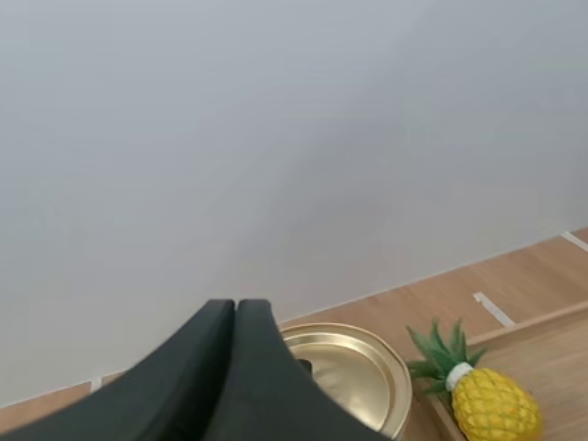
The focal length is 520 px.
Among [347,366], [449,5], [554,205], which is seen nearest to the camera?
[347,366]

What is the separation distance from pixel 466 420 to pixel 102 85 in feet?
1.387

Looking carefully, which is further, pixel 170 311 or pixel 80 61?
pixel 170 311

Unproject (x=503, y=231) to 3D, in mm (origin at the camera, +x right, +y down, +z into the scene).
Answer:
(266, 13, 654)

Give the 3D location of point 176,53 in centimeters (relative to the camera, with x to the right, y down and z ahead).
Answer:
(-11.1, -15.8, 48.0)

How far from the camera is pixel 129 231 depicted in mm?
540

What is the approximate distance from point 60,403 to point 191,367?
0.571 metres

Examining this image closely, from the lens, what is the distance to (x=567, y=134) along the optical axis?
0.621 metres

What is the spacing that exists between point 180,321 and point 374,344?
0.248 m

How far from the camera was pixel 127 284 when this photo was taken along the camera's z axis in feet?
1.850

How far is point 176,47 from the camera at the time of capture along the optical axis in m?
0.477

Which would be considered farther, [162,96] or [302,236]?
[302,236]

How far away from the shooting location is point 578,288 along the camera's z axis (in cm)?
57.6

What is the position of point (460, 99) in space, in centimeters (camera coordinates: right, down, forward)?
(18.5, -13.5, 56.8)

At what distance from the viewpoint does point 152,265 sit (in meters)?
0.562

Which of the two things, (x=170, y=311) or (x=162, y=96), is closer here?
(x=162, y=96)

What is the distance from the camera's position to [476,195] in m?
0.623

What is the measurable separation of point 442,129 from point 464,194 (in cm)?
9.0

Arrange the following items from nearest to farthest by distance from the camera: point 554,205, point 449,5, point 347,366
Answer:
1. point 347,366
2. point 449,5
3. point 554,205

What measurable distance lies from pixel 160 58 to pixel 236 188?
15.2 cm

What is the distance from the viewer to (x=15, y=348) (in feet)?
1.847

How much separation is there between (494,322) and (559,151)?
0.235 meters

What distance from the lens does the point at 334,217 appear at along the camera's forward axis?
59.0 cm
